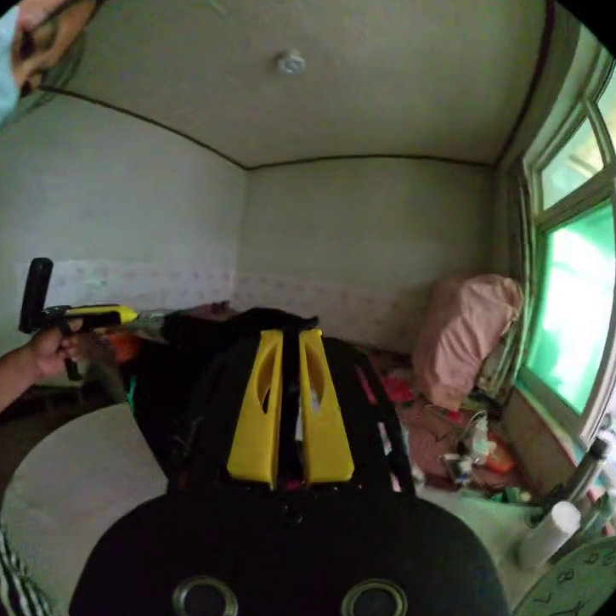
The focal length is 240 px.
Prompt: Would you say point 364,307 or point 398,398 is farther from the camera?
Response: Point 364,307.

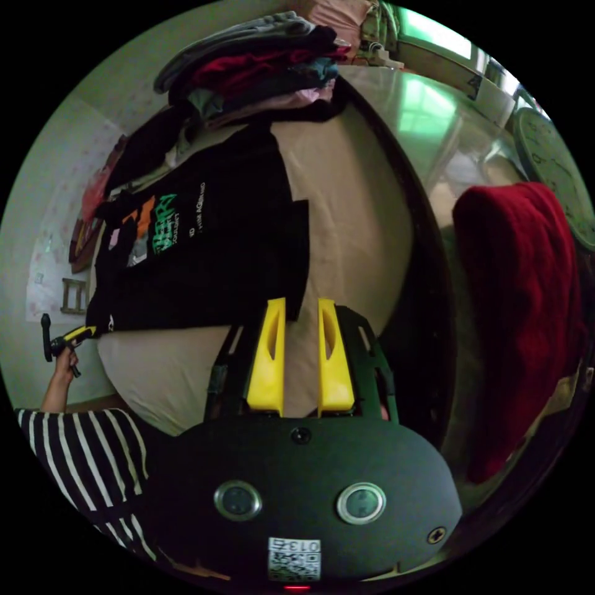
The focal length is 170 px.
Prompt: Would you say point 154,365 or point 380,284 is farther from the camera?
Response: Point 154,365.

